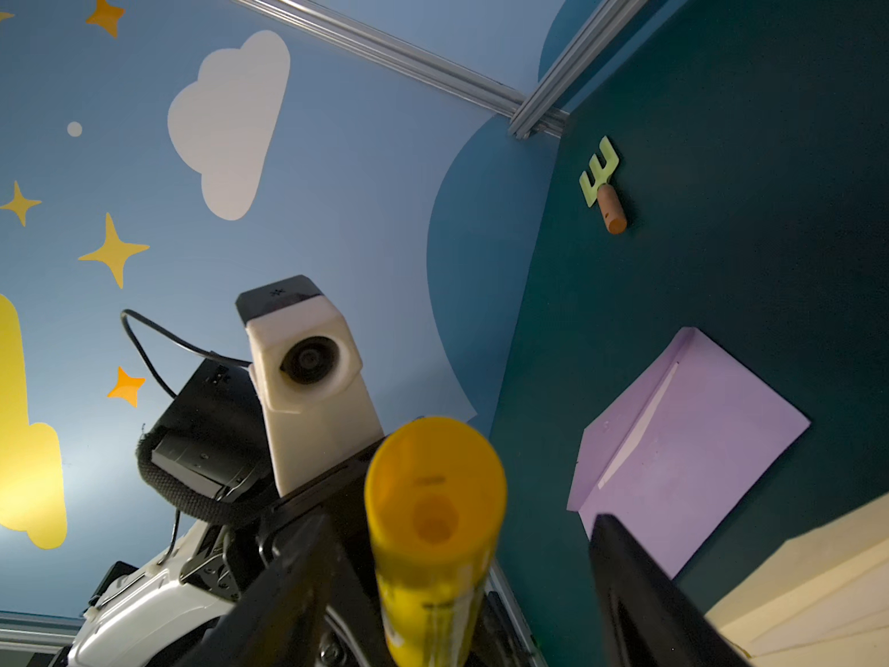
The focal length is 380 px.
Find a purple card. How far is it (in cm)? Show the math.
Position in the image: (696, 429)
Opposite edges: (614, 402), (732, 507)
Size in the image = sqrt((732 - 614)^2 + (507 - 402)^2) = 158 px
Real size: about 13.0 cm
Distance from the camera = focal length * real size / size in the image = 380 * 13.0 / 158 = 31.3 cm
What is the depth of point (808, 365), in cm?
23.8
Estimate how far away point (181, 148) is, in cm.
60.7
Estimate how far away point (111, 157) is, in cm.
59.0
